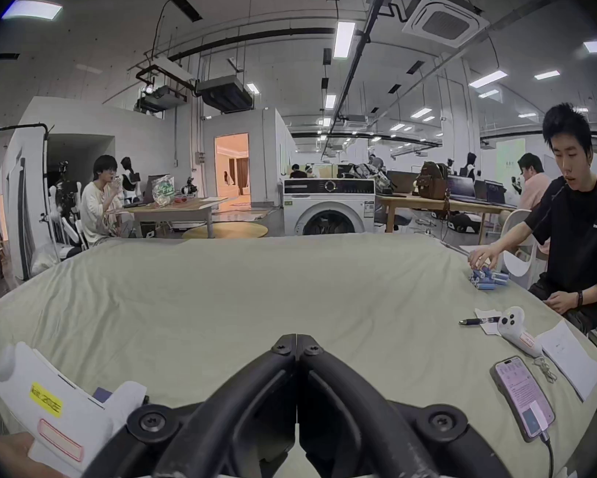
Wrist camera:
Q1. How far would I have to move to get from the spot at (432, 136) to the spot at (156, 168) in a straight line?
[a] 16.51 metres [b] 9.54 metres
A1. b

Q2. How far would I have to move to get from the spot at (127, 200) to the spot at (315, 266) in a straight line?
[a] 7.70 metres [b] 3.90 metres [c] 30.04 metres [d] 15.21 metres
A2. b

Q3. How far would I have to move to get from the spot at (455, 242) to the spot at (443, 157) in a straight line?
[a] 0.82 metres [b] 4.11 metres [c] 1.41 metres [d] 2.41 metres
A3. b

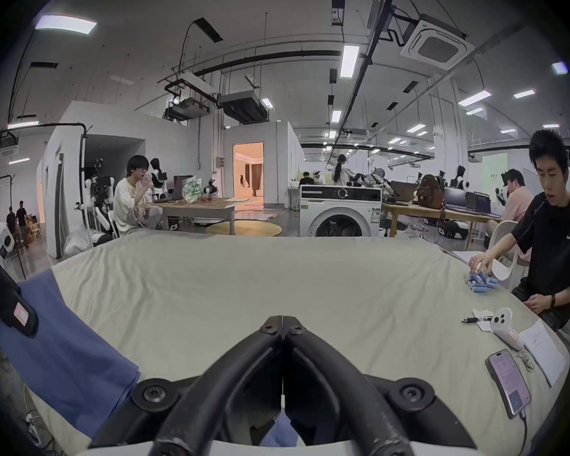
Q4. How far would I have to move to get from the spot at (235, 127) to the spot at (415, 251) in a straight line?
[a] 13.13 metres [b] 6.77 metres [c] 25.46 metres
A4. b

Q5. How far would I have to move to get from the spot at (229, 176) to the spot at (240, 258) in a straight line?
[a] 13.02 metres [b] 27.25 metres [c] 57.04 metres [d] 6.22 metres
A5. d

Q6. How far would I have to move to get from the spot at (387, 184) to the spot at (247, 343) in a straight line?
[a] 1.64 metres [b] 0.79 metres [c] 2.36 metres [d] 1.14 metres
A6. a

